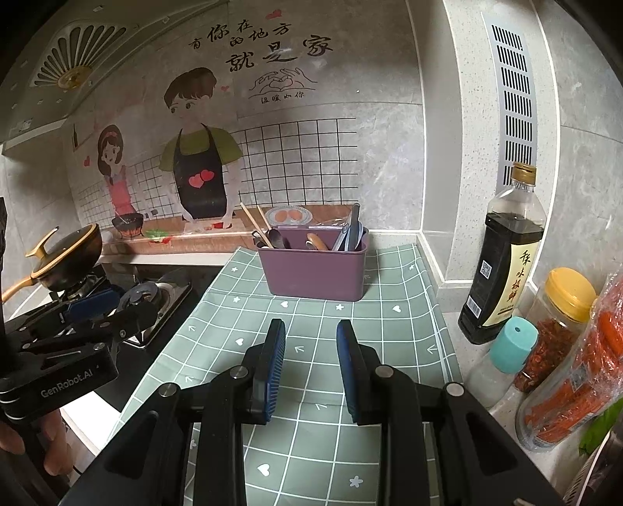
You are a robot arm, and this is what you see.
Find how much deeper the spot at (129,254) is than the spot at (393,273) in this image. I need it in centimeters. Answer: Around 25.1 cm deeper.
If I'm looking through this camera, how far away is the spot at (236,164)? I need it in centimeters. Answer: Around 50.5 cm.
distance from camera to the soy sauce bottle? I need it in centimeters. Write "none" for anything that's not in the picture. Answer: Depth: 22.1 cm.
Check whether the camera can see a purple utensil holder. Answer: yes
